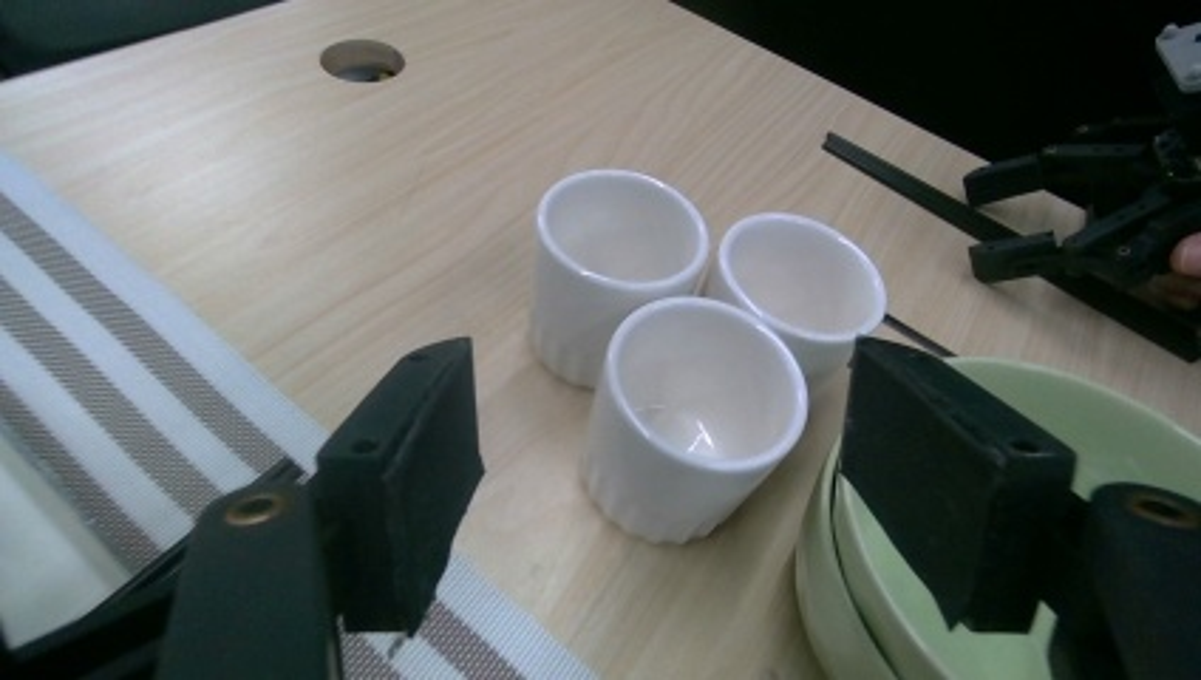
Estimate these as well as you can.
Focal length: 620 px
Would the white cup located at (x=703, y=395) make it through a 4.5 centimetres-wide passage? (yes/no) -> no
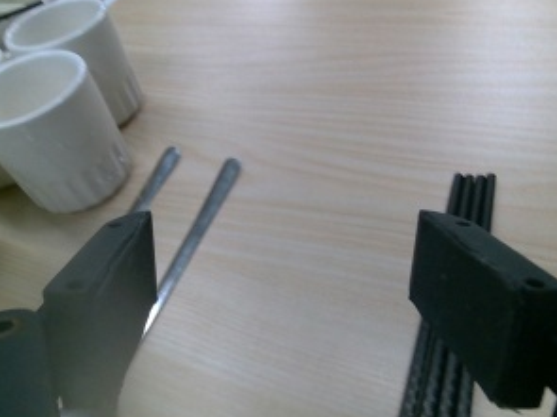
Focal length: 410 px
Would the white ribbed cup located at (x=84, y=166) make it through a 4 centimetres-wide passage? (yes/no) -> no
